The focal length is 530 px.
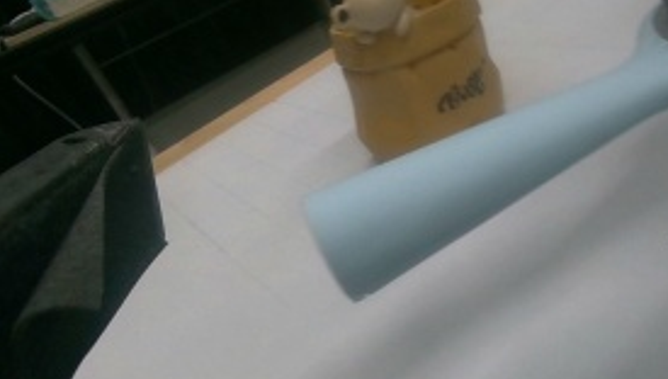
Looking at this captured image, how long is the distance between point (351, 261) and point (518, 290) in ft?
0.30

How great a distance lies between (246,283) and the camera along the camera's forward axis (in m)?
0.26

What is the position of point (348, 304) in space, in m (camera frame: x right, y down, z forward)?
(0.007, 0.047, 0.219)

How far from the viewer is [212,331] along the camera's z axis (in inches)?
9.50

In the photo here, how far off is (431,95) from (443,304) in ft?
0.34

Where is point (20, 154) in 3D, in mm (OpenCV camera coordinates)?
(-792, -92, 1441)

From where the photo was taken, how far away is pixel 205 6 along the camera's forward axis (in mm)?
1695

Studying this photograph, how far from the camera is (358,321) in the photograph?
20.9cm

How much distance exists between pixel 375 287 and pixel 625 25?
0.29m

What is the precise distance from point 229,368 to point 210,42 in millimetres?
1651

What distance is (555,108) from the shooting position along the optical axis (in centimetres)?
13.3

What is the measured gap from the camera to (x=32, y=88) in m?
1.49

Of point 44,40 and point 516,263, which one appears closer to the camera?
point 516,263

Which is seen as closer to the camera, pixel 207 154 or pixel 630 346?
pixel 630 346

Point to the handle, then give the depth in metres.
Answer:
[489,173], 0.127 metres

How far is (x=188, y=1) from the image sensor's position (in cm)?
166.7

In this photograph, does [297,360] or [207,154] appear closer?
[297,360]

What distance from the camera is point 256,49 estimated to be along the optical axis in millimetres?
1811
